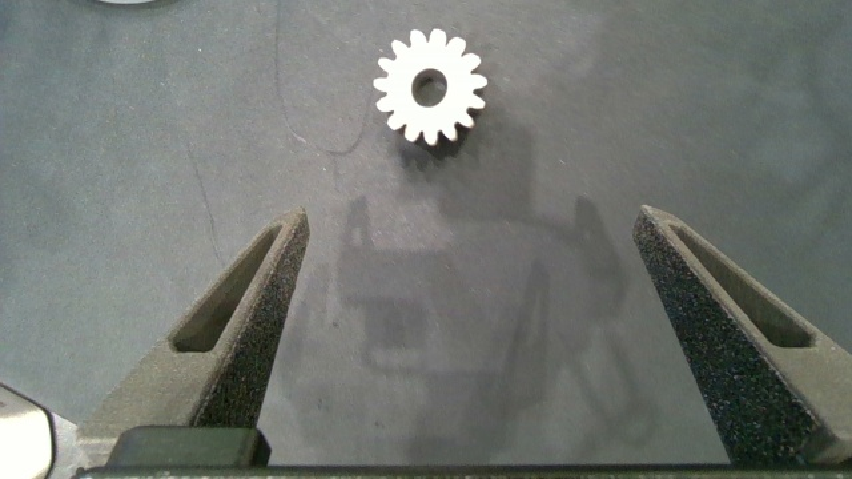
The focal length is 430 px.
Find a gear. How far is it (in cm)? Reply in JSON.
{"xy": [433, 55], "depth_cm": 16.6}
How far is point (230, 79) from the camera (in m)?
0.200
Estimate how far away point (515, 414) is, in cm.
22.2
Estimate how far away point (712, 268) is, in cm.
10.0
